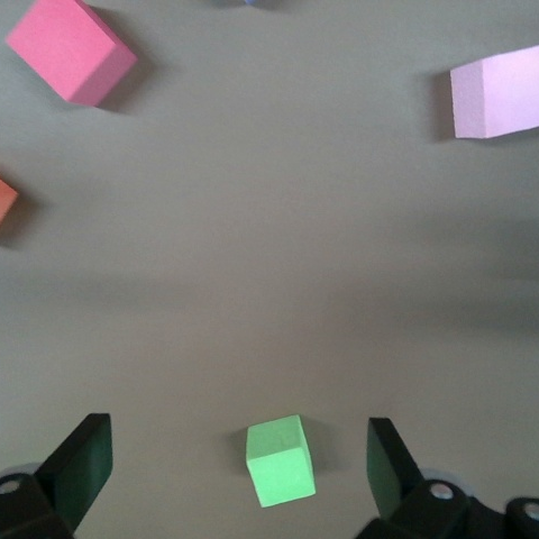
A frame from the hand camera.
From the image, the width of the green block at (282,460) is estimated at 6.5 centimeters.
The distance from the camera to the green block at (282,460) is 43.9 centimeters.
